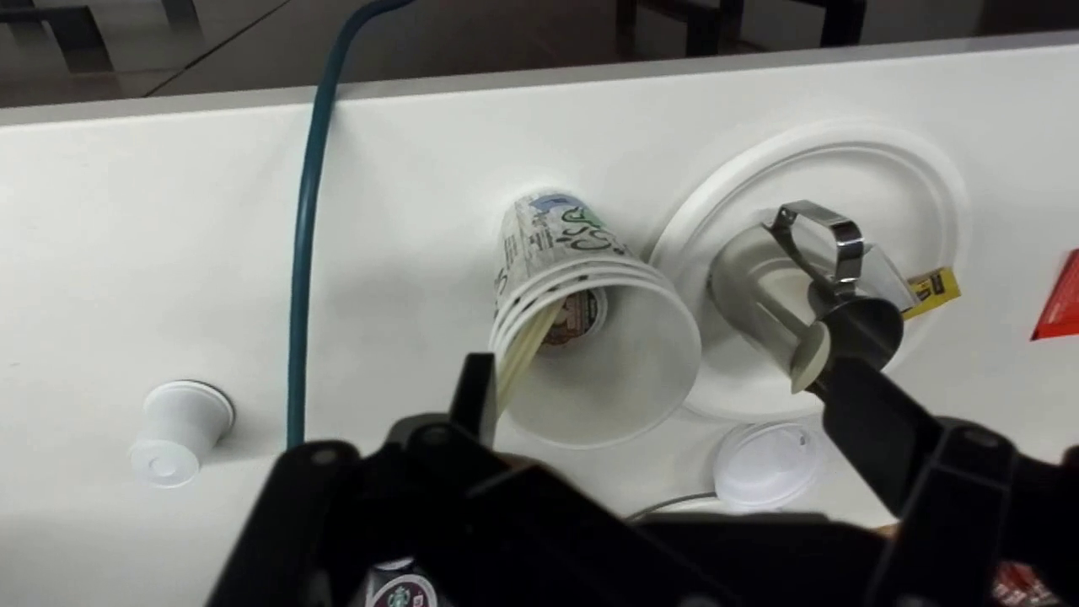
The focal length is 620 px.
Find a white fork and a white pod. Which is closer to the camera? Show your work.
White fork: at (526, 351), depth ~ 24.9 cm
White pod: at (180, 429), depth ~ 35.0 cm
Comparison: 24.9 < 35.0
Answer: white fork
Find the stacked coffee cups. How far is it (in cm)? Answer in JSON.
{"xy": [549, 240], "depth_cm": 28.0}
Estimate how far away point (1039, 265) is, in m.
0.451
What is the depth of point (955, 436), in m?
0.116
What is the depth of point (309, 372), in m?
0.388
